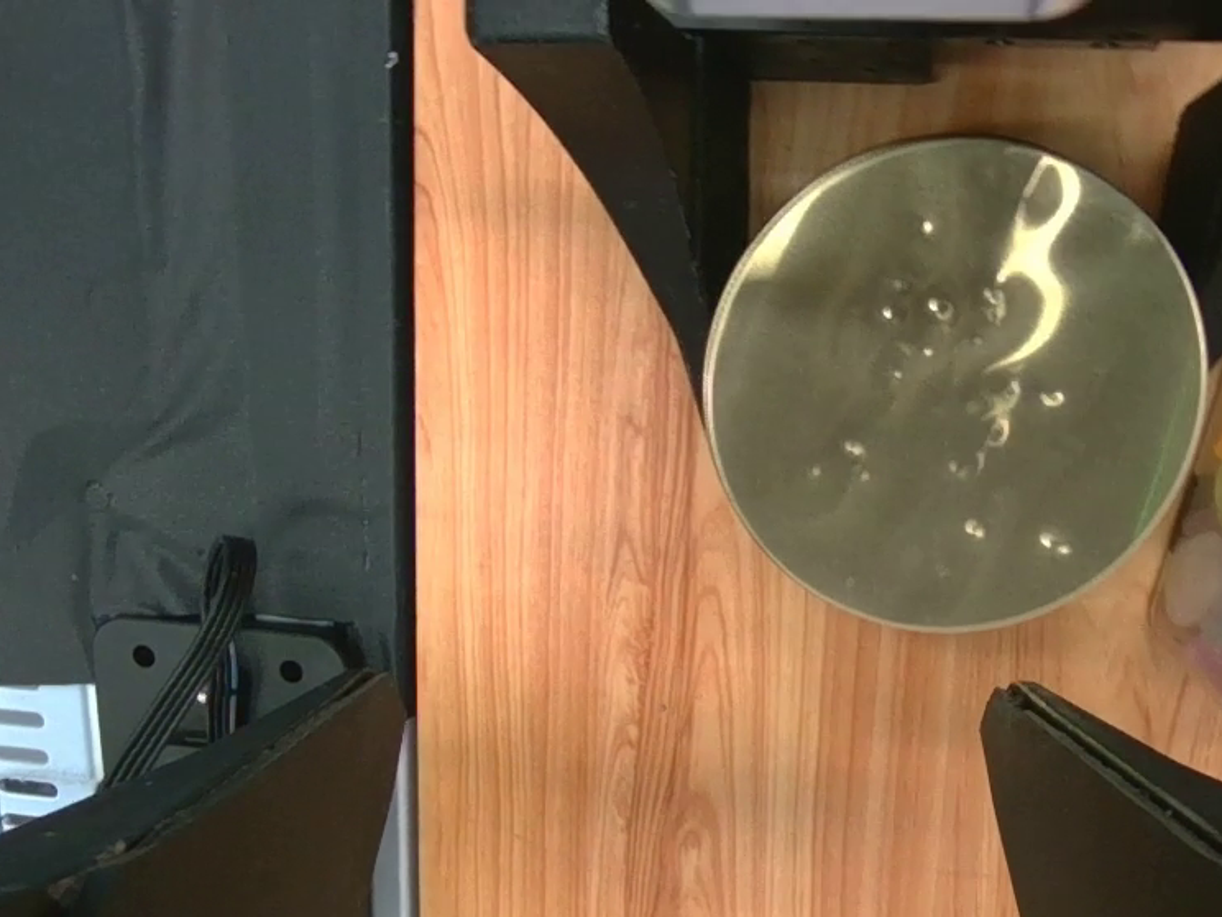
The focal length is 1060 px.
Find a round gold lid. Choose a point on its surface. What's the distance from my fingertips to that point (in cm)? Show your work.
Where the fingertips would meet: pixel (686, 711), depth ≈ 14.9 cm
Round gold lid: pixel (956, 355), depth ≈ 17.6 cm
Ahead = object depth − fingertip depth = 17.6 − 14.9 = 2.7 cm
Right of the fingertips ≈ 4.5 cm
Down from the fingertips ≈ -5.6 cm
Straight-line distance = √(ahead² + right² + down²) = √(2.7² + 4.5² + (-5.6)²) = 7.7 cm
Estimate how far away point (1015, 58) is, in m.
0.223
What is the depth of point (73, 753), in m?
0.291
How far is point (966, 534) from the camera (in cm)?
18.2
